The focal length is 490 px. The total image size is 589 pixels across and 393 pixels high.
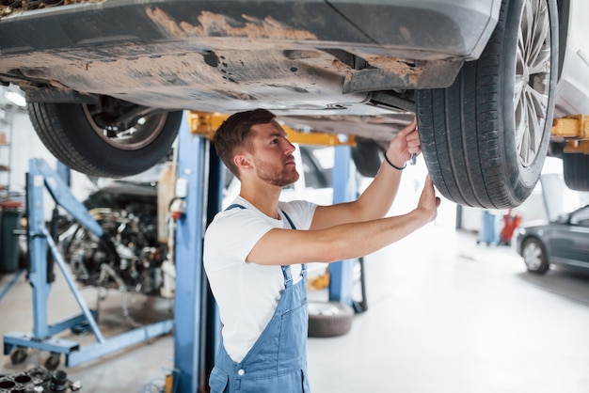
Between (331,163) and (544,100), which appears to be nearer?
(544,100)

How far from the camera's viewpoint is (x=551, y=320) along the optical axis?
5082 mm

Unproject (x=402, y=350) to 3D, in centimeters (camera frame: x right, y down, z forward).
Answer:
(90, 129, 411)

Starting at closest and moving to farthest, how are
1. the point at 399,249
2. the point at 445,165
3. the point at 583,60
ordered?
the point at 445,165 → the point at 583,60 → the point at 399,249

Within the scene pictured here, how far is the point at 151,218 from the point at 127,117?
316 cm

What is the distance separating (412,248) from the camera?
31.5 feet

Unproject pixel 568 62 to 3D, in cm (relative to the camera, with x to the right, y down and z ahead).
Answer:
(99, -48, 178)

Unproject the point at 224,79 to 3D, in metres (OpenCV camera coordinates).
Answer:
(-0.20, -0.33, 1.39)

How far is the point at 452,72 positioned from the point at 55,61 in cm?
101

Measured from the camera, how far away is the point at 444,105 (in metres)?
1.24

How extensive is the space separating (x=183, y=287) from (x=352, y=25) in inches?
101

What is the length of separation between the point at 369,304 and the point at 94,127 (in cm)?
405

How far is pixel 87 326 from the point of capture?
4.39 meters

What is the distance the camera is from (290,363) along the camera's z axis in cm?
166

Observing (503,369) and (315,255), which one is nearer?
(315,255)

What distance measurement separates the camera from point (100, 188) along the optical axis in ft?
18.0

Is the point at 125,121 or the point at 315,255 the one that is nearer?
the point at 315,255

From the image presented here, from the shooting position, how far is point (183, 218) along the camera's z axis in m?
3.12

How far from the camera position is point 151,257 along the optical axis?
4.67m

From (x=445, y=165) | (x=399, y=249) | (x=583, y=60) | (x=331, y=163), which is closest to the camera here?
(x=445, y=165)

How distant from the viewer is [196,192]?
3094 millimetres

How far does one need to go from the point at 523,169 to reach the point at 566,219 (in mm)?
6476

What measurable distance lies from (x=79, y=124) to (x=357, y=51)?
1480 mm
